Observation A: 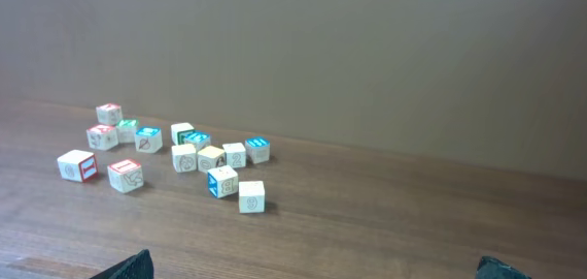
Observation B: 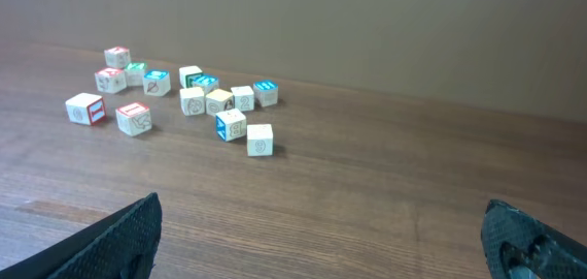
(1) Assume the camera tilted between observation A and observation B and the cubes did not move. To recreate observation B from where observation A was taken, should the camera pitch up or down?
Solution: Down.
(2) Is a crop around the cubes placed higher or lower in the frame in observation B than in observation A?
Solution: Higher.
